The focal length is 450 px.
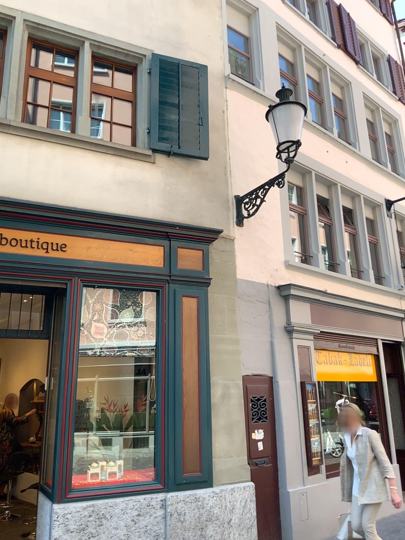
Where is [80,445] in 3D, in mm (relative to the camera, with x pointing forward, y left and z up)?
(4598, 1256, -1801)

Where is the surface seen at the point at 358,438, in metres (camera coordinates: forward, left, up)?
(4.48, -1.54, -1.69)

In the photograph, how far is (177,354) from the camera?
4.82m

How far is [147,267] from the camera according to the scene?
4.98m

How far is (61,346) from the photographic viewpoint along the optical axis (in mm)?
4445

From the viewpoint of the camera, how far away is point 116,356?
4.84m

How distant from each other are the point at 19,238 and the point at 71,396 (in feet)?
5.36

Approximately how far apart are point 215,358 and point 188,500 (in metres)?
1.42

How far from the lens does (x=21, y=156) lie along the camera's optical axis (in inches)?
185

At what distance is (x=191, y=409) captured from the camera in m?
4.75

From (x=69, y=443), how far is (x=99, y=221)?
221 cm

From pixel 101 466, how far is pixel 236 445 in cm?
144

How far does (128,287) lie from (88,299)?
44 centimetres

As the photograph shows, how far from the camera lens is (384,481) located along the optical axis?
4.37 meters

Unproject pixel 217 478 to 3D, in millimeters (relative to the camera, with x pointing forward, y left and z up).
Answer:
(4660, -144, -2174)

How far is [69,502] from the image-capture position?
160 inches

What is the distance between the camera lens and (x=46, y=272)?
4508 mm
